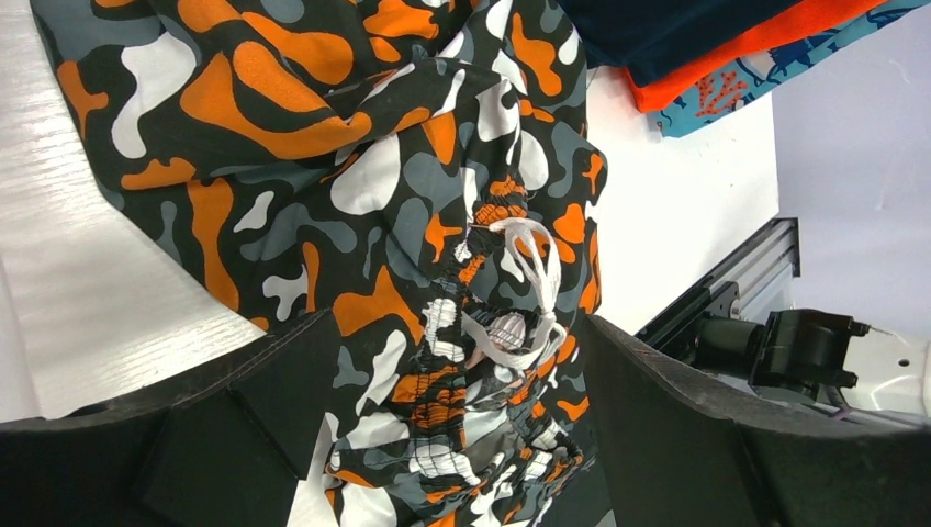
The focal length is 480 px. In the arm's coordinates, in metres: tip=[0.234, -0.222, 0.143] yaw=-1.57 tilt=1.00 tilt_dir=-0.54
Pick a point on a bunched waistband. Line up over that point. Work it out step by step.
Bunched waistband: at (456, 340)
Going straight down, the gripper lands at: (360, 297)
Offset right in the picture ~ 0.062 m
Offset up in the picture ~ -0.030 m
Picture right, in the arm's axes = (cos(yaw), sin(yaw)) = (cos(-1.57), sin(-1.57)) = (0.001, -1.000)
Picture up, in the arm's axes = (-sin(yaw), cos(yaw)) = (1.000, 0.001)
Move = offset right * picture right + offset up * picture up = 0.062 * (0.001, -1.000) + (-0.030) * (1.000, 0.001) = (-0.030, -0.062) m
New position = tip + move = (0.234, -0.222) + (-0.030, -0.062) = (0.204, -0.284) m
Length of the move = sqrt((-0.030)**2 + (-0.062)**2) = 0.069 m
Already lined up (within 0.02 m)? 0.069 >= 0.02, so no
